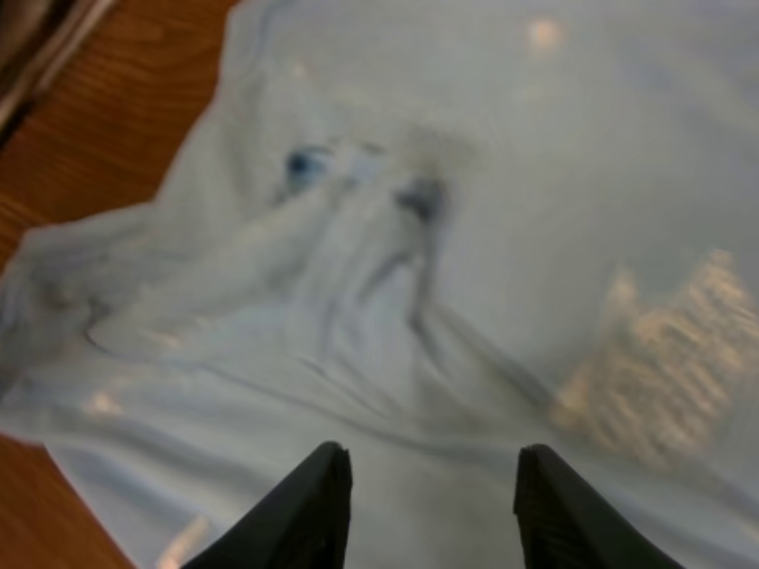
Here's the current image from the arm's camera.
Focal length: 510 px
Give me the fingertip distance to the fabric at (652, 307). -> approx. 4.7 inches
